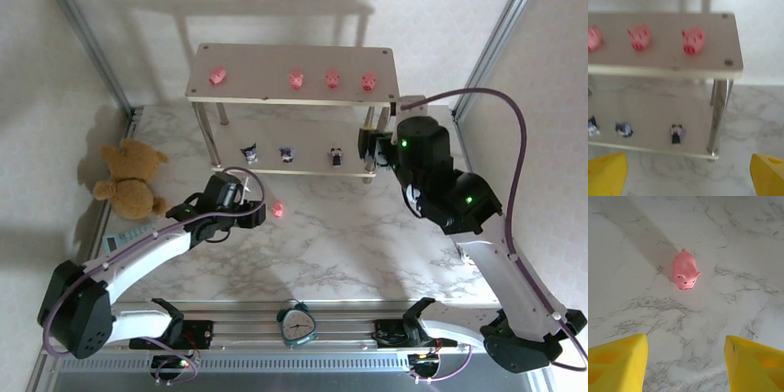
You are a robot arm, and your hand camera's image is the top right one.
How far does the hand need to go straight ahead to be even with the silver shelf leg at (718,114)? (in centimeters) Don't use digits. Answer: Nineteen centimetres.
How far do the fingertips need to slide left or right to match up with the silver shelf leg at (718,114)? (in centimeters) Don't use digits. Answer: Right five centimetres.
